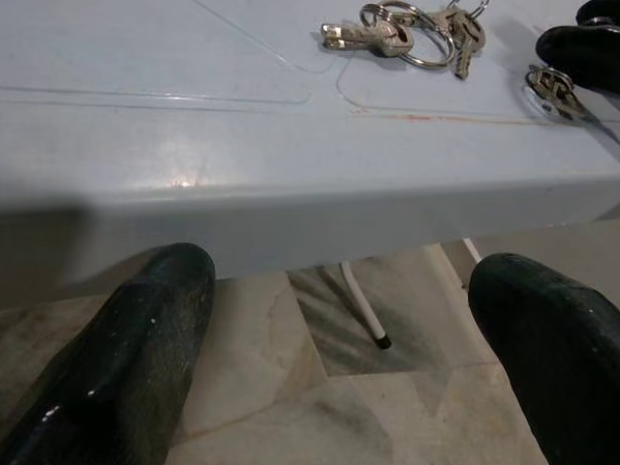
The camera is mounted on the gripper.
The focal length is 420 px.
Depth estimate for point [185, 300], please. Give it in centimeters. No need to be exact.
Roughly 8 centimeters.
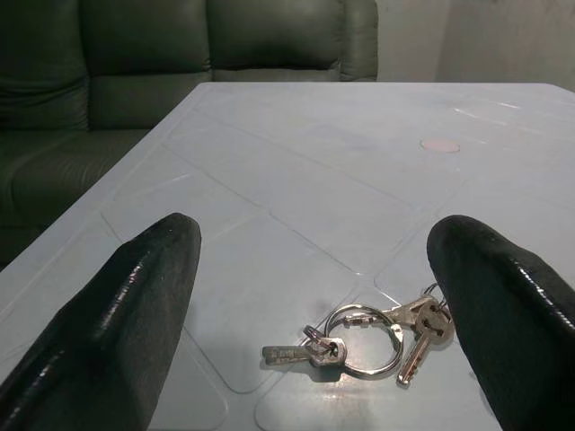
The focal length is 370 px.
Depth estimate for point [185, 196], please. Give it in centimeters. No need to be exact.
Roughly 34 centimeters.
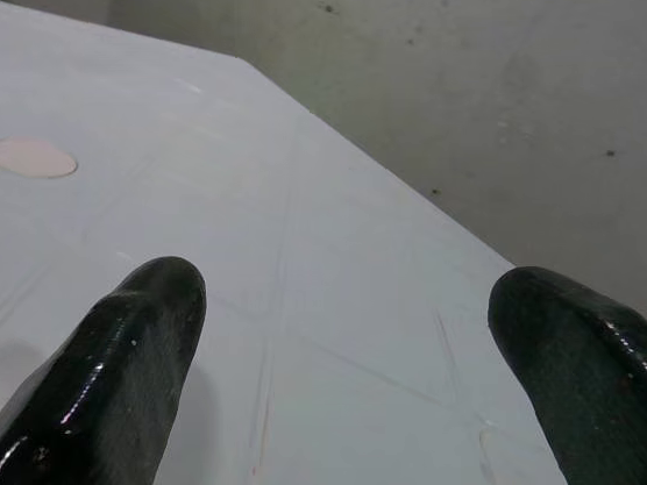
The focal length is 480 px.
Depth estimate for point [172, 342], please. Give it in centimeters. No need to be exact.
Roughly 8 centimeters.
